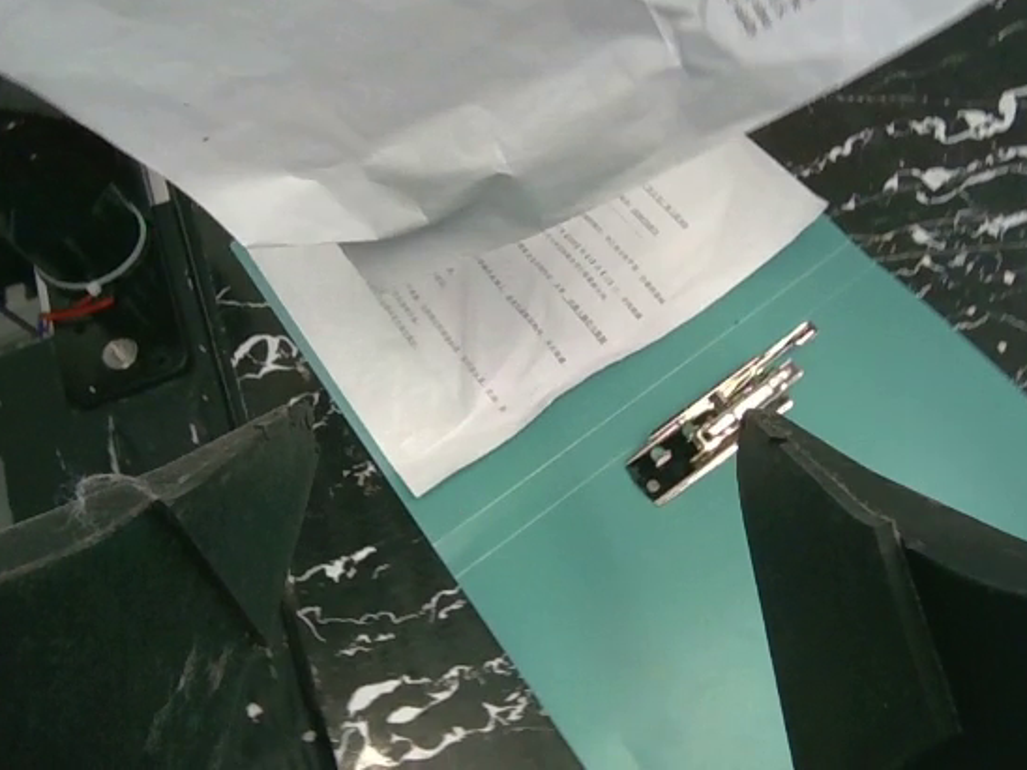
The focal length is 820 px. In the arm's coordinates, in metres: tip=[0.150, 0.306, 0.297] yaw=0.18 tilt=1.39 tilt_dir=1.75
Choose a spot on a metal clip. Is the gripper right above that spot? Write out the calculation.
Metal clip: at (718, 414)
Going straight down, the gripper lands at: (564, 651)
Error right in the image ≈ 0.087 m
Error up in the image ≈ 0.120 m
Image right, in the arm's axes = (cos(yaw), sin(yaw)) = (cos(0.18), sin(0.18)) = (0.984, 0.179)
Image up, in the arm's axes = (-sin(yaw), cos(yaw)) = (-0.179, 0.984)
Move = error right * image right + error up * image up = 0.087 * (0.984, 0.179) + 0.120 * (-0.179, 0.984) = (0.064, 0.134) m
New position = tip + move = (0.150, 0.306) + (0.064, 0.134) = (0.214, 0.440) m
Length of the move = sqrt(0.064^2 + 0.134^2) = 0.148 m
Lined up (within 0.02 m)? 0.148 >= 0.02, so no
